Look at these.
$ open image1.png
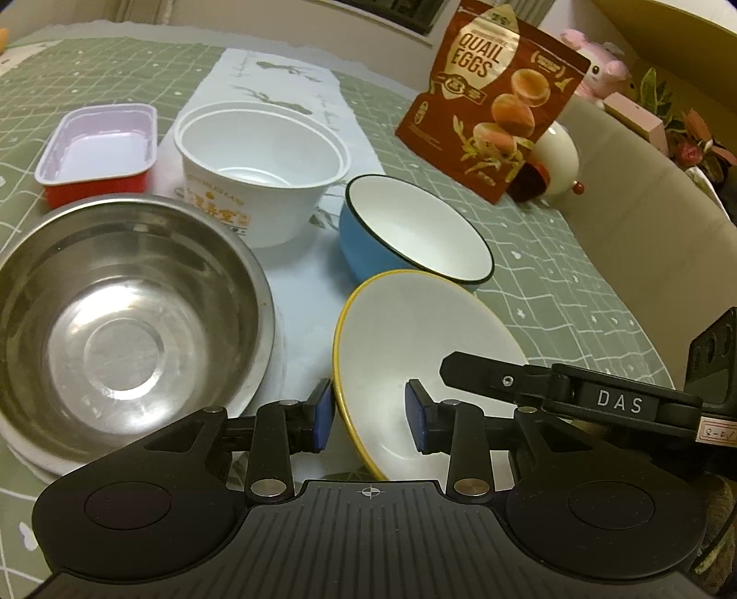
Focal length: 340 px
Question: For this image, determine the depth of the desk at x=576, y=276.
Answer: About 547 mm.

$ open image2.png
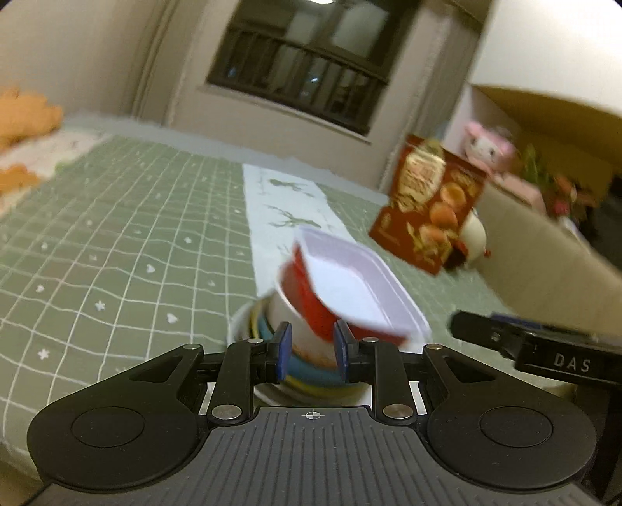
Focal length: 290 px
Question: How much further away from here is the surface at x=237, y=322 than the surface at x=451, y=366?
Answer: About 243 mm.

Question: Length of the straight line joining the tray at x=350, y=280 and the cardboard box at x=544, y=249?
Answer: About 819 mm.

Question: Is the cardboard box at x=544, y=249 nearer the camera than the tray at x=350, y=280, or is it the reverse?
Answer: The tray.

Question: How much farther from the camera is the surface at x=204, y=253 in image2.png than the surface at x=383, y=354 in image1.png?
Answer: 286 mm.

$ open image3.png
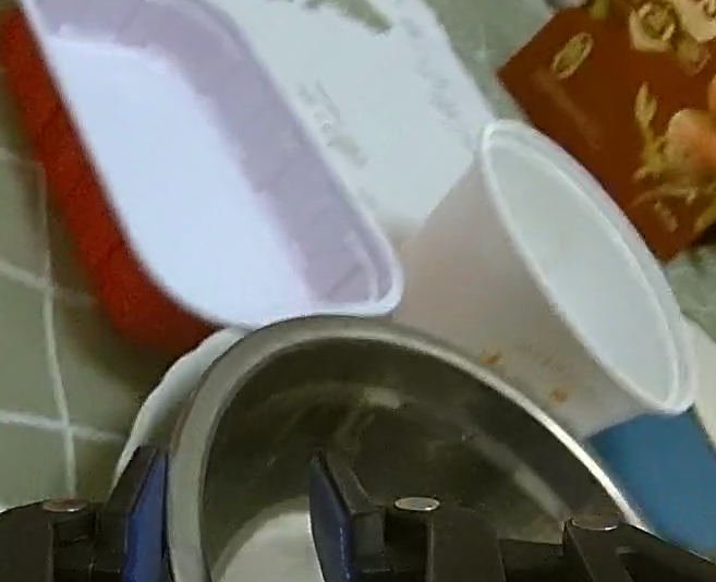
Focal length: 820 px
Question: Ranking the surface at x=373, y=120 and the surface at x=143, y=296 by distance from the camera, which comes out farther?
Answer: The surface at x=373, y=120.

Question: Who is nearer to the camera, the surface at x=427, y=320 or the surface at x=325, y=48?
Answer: The surface at x=427, y=320.

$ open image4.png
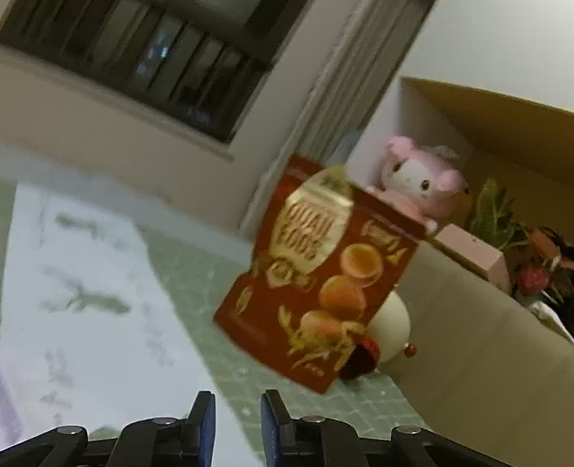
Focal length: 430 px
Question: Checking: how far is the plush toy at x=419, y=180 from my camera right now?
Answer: About 1533 mm.

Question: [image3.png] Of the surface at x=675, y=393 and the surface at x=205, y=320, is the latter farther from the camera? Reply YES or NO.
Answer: NO.

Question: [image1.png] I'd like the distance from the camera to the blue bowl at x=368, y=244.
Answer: About 231 mm.

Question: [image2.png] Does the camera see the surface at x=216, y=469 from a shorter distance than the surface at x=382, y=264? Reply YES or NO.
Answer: YES.

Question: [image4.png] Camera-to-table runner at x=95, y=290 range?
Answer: About 617 mm.

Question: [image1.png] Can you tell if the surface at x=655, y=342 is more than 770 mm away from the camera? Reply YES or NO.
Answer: NO.

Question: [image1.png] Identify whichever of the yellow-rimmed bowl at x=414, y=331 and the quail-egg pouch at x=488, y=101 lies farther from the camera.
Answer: The quail-egg pouch.

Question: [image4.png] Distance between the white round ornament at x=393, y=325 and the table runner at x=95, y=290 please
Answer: About 591 mm.

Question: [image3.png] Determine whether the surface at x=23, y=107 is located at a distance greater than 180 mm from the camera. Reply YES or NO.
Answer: YES.

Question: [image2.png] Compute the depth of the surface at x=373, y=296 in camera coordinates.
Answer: About 324 mm.

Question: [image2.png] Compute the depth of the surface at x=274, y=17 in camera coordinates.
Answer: About 1693 mm.

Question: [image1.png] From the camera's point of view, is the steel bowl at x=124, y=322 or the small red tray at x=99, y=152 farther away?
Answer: The small red tray.

